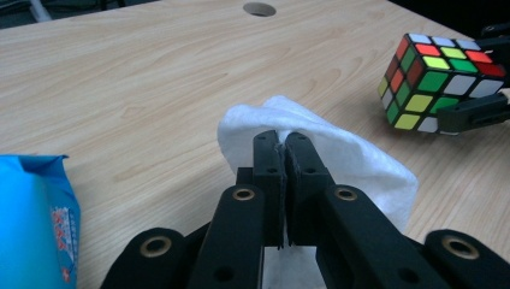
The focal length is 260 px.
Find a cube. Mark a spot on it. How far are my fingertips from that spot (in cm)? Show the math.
Where the fingertips would meet: at (277, 162), depth ≈ 11.4 cm
Cube: at (438, 82), depth ≈ 18.3 cm
Forward = object depth - fingertip depth = 18.3 - 11.4 = 6.9 cm
Right of the fingertips ≈ 12.0 cm
Down from the fingertips ≈ -5.2 cm
Straight-line distance = sqrt(forward^2 + right^2 + down^2) = sqrt(6.9^2 + 12.0^2 + (-5.2)^2) = 14.8 cm
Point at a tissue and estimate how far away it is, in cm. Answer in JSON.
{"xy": [355, 163], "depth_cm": 10.7}
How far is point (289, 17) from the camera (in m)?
0.380
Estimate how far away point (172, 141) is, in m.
0.208
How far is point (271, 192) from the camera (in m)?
0.079
